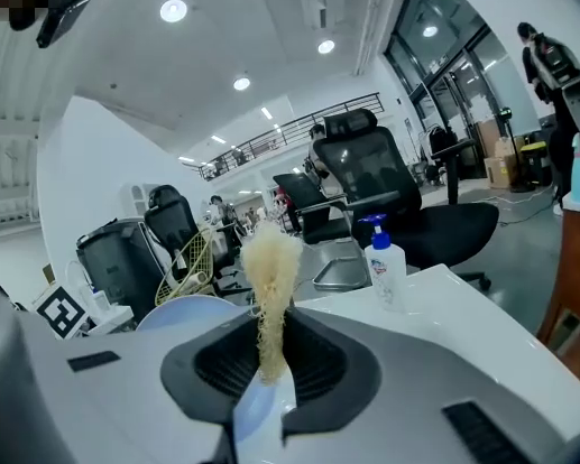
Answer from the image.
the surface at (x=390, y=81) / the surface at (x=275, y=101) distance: 3.62 m.
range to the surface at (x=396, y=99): 3.52 m.
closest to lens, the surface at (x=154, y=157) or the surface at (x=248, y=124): The surface at (x=154, y=157).
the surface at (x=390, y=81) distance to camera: 3.30 m.
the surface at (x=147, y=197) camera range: 2.18 m.
